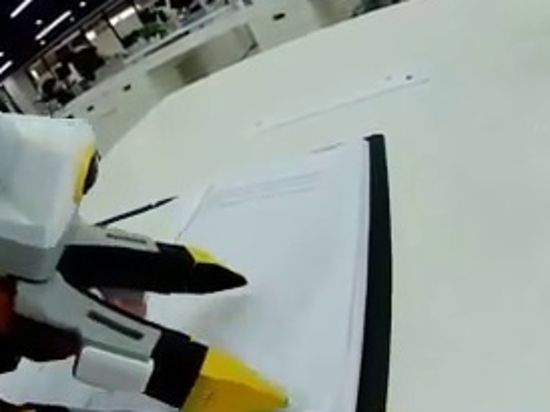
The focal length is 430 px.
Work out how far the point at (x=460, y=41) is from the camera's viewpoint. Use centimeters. 57.3 cm
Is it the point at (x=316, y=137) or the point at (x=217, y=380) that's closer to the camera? The point at (x=217, y=380)
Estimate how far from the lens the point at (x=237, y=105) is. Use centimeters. 76.4 cm
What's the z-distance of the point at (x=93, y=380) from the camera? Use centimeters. 15.7 cm
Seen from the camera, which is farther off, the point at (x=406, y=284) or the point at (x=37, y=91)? The point at (x=37, y=91)
